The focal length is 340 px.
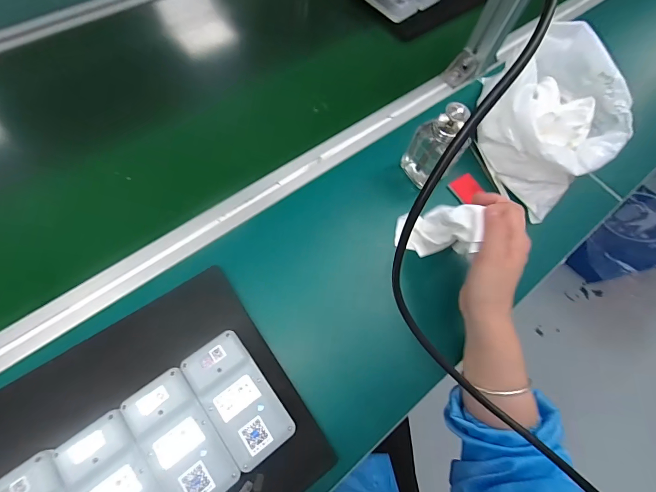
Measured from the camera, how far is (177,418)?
0.321 metres

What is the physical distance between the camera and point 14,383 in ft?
1.097

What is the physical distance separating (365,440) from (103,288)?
337 mm

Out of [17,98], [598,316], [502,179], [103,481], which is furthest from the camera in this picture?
[598,316]

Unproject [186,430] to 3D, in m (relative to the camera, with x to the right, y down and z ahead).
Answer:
(-0.134, 0.174, 0.317)

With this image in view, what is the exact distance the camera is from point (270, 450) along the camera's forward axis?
0.320 metres

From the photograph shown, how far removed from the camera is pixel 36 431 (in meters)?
0.317

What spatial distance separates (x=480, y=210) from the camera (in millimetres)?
339

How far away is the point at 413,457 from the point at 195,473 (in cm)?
41.6

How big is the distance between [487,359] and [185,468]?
0.306 m

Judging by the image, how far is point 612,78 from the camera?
0.416m

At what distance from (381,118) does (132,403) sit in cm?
47.9

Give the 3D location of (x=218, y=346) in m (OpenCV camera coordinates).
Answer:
(-0.113, 0.104, 0.346)

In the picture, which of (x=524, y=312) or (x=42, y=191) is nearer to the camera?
(x=42, y=191)

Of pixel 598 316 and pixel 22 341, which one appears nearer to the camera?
pixel 22 341

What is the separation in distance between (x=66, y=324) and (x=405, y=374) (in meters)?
0.380

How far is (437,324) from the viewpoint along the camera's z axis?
0.419 meters

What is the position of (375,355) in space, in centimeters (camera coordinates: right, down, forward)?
(5.4, 12.6, 38.6)

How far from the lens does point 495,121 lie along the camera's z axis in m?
0.448

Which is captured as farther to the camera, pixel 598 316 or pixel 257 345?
pixel 598 316

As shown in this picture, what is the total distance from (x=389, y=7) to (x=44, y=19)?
22.66 inches

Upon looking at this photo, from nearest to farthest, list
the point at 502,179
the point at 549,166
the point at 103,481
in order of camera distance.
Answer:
the point at 103,481, the point at 549,166, the point at 502,179

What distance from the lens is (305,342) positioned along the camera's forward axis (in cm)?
38.3
